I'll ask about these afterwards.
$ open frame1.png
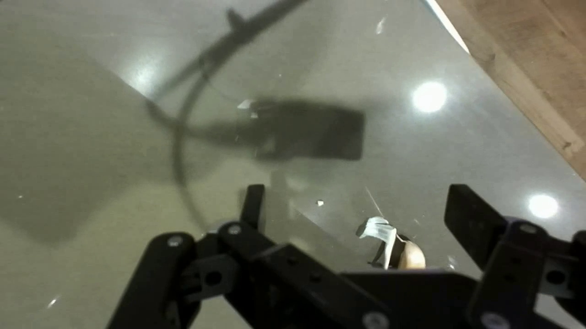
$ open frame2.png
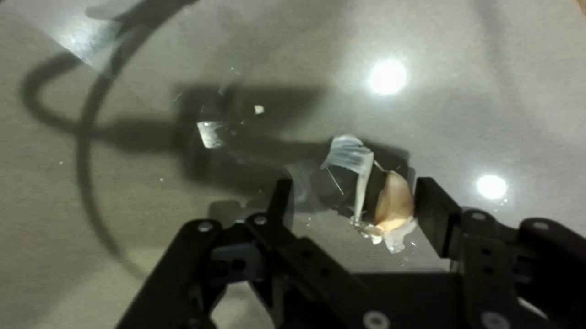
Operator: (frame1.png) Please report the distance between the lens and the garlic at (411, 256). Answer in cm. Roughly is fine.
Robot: The garlic at (411, 256) lies at roughly 24 centimetres from the camera.
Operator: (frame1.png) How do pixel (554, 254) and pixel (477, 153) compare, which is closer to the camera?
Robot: When pixel (554, 254) and pixel (477, 153) are compared by distance to the camera, the closer is pixel (554, 254).
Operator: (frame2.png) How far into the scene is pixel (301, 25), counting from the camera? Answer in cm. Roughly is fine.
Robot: From where the picture was taken, pixel (301, 25) is about 14 centimetres away.
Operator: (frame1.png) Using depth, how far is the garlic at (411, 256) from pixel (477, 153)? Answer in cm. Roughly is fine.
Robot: In the real scene, the garlic at (411, 256) and pixel (477, 153) are separated by 8 centimetres, point to point.
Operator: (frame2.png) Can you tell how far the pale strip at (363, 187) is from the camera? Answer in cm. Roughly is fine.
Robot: The scene depth at the pale strip at (363, 187) is 17 centimetres.
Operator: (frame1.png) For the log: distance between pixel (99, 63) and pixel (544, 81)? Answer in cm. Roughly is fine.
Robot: Straight-line distance, pixel (99, 63) to pixel (544, 81): 140 centimetres.
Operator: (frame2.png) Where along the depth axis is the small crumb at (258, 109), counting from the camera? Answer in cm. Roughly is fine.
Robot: Along the camera's viewing axis, the small crumb at (258, 109) is 15 centimetres out.
